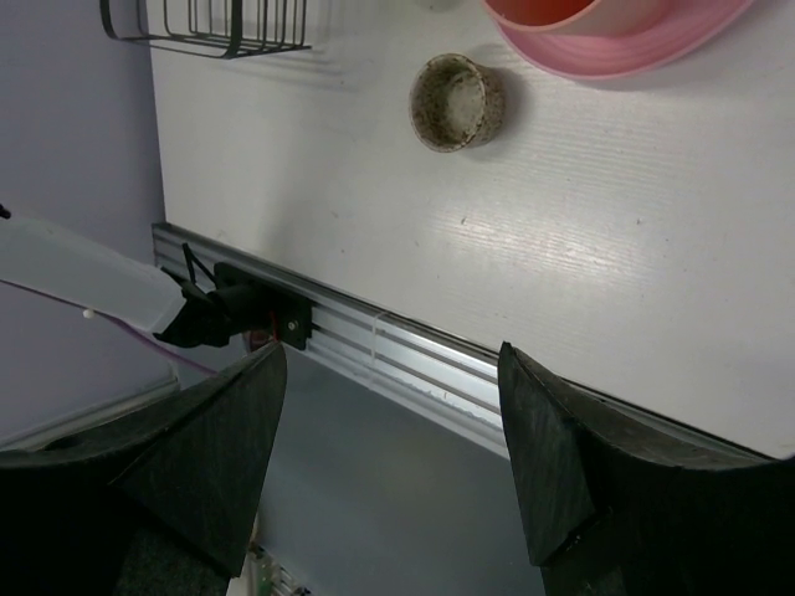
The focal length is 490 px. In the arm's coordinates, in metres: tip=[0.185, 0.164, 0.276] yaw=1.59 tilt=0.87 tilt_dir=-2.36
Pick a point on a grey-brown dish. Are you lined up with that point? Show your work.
Grey-brown dish: at (456, 93)
Where the gripper would land if lowered straight down: (642, 239)
Gap right in the image ~ -0.156 m
Gap up in the image ~ 0.107 m
Image right, in the arm's axes = (cos(yaw), sin(yaw)) = (cos(1.59), sin(1.59)) = (-0.019, 1.000)
Image up, in the arm's axes = (-sin(yaw), cos(yaw)) = (-1.000, -0.019)
Move = gap right * image right + gap up * image up = -0.156 * (-0.019, 1.000) + 0.107 * (-1.000, -0.019) = (-0.104, -0.158) m
Goal = tip + move = (0.185, 0.164) + (-0.104, -0.158) = (0.081, 0.006) m
Length of the move = sqrt((-0.104)**2 + (-0.158)**2) = 0.189 m
Lined up (within 0.02 m)? 0.189 >= 0.02, so no
